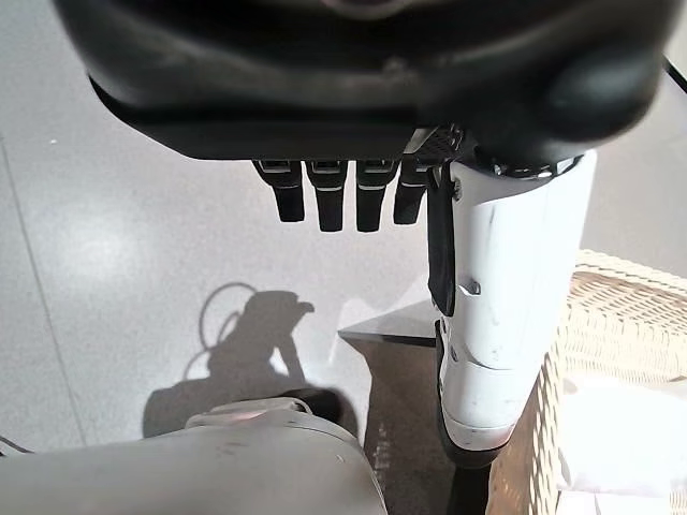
[request] Where along the depth axis is point (188, 221), counting from the camera in inches?
[reply] Around 23.9 in.
[request] how far away is point (24, 151) from the camera in this shot
Report lengths in inches.
[reply] About 22.4 in from the camera.
[request] Which one is less deep in the scene, point (622, 205) or point (48, 362)?
[reply] Point (48, 362), it seems.
[request] For the log: distance between point (48, 362) and point (150, 188) in inches?
[reply] It's about 11.9 in.
